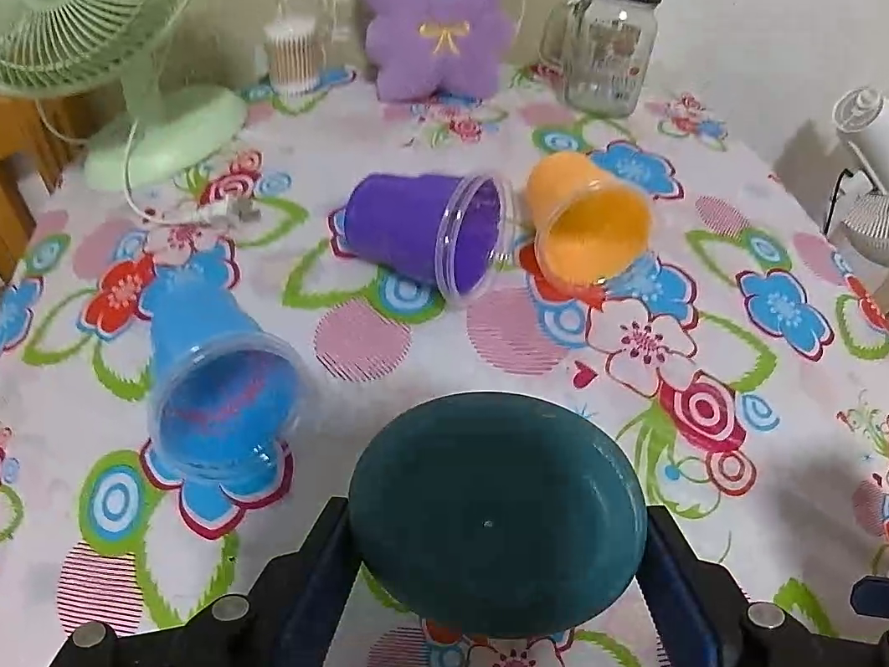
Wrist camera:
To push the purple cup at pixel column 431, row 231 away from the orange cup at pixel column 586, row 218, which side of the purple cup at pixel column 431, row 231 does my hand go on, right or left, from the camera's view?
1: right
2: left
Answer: 1
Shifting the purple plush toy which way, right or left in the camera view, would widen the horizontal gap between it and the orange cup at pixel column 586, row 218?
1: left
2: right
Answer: 1
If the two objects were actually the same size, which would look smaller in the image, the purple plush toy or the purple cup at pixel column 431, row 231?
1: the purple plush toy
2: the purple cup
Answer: 1
